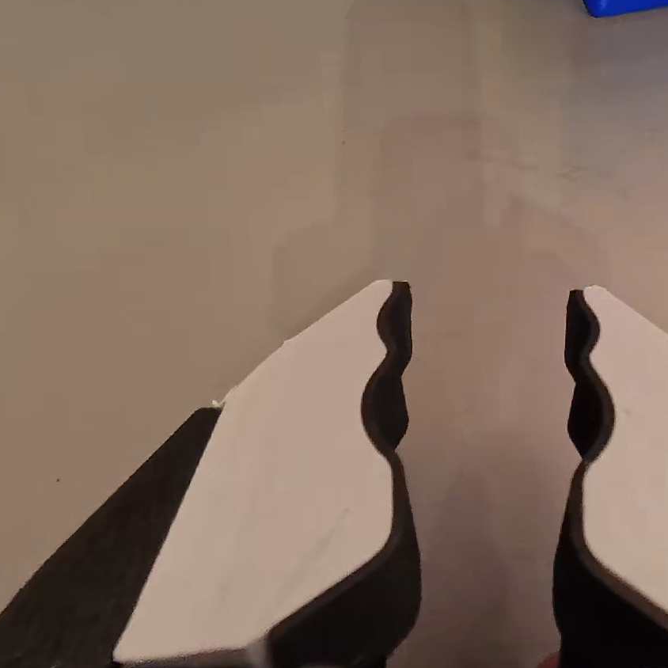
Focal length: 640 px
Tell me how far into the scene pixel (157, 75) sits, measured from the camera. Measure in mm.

257

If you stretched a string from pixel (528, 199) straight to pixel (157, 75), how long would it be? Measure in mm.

145

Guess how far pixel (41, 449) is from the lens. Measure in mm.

195

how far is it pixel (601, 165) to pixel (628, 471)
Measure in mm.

154

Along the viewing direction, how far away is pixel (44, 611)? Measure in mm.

73

